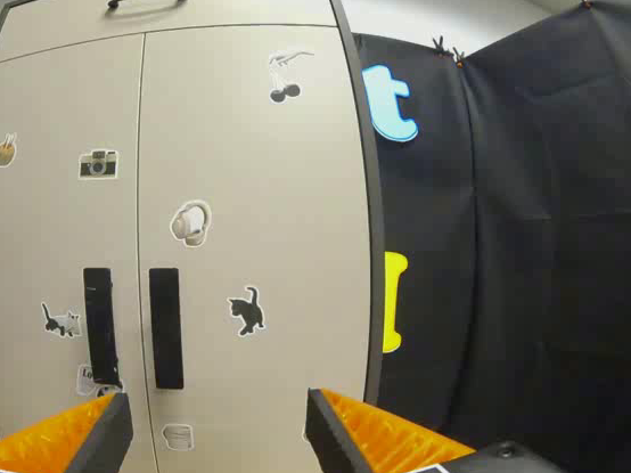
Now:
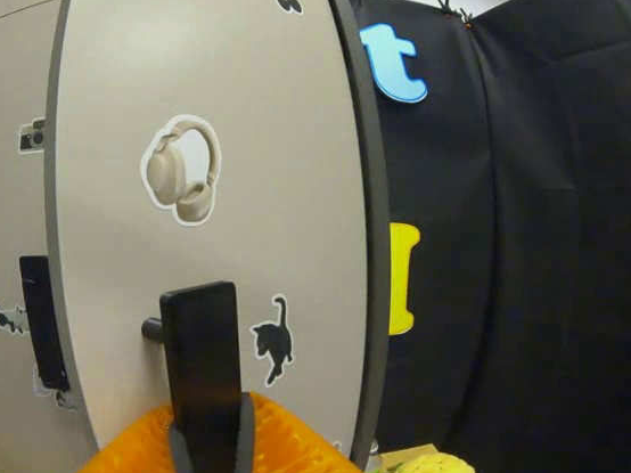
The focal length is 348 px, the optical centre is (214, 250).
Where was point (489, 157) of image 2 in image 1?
[471, 191]
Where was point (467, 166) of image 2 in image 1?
[449, 199]
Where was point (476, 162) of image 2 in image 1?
[458, 195]
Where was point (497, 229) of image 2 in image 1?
[473, 254]
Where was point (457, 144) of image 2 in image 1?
[442, 179]
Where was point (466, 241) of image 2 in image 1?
[443, 263]
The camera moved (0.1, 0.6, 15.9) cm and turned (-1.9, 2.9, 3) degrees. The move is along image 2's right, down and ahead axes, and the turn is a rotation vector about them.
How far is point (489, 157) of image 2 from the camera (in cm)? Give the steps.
Match in image 1: (471, 191)
Lens distortion: too large to triangulate
Estimated depth ≈ 52.6 cm
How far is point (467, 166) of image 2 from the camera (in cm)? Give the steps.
Match in image 1: (449, 199)
Lens distortion: too large to triangulate
Estimated depth ≈ 54.5 cm
